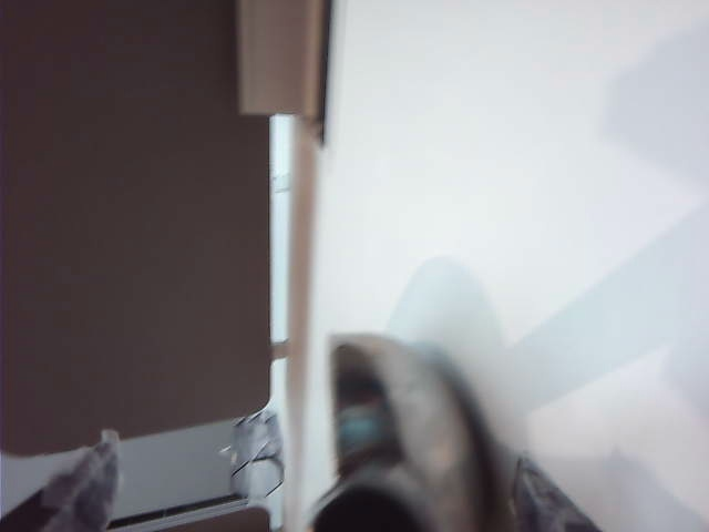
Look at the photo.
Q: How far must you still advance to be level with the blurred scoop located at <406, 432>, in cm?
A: 5.4
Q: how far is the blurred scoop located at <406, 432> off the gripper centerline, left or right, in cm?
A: 2.3 right
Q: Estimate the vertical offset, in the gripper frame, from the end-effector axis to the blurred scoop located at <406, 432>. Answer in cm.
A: 5.6 down
